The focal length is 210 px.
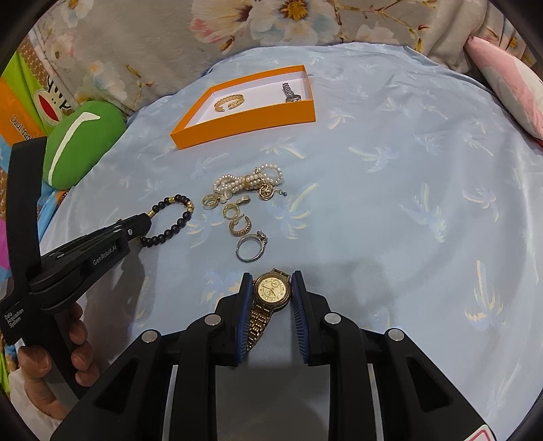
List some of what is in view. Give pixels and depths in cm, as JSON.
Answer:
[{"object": "gold watch", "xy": [272, 289], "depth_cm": 11.9}]

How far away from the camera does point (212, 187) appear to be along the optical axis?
0.653ft

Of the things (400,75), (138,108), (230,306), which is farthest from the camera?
(138,108)

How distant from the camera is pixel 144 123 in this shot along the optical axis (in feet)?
1.35

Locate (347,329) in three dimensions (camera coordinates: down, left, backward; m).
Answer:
(0.038, -0.028, -0.069)

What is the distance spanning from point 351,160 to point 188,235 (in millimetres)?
163

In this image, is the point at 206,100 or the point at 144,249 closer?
the point at 144,249

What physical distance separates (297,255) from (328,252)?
2.1cm

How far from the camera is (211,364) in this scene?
0.06 meters

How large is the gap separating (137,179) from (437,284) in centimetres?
37.6

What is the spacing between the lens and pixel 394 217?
5.35 inches

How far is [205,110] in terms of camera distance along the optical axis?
1.153ft

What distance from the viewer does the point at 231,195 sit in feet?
0.62

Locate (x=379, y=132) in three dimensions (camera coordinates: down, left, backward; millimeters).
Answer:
(-107, -119, -197)

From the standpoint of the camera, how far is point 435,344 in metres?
0.08

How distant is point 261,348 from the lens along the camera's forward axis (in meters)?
0.11

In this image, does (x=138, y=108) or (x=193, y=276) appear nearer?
(x=193, y=276)

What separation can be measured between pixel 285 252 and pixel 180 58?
24.05 inches
